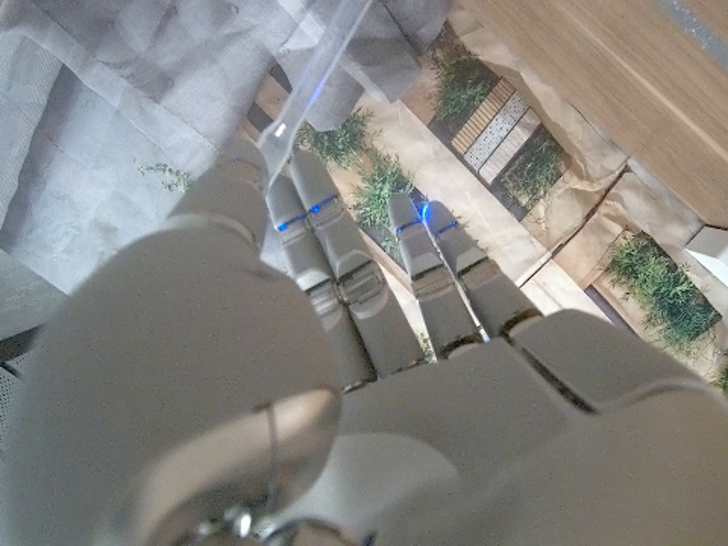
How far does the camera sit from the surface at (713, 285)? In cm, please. It's roughly 49.7cm from the lens.
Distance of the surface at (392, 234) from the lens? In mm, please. It's roughly 584mm from the lens.
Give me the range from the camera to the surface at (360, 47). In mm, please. Roughly 553mm.
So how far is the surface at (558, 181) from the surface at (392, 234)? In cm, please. Estimated: 27.8cm.
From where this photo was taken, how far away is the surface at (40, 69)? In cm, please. 65.5cm or so.
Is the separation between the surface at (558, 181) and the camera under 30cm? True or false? false
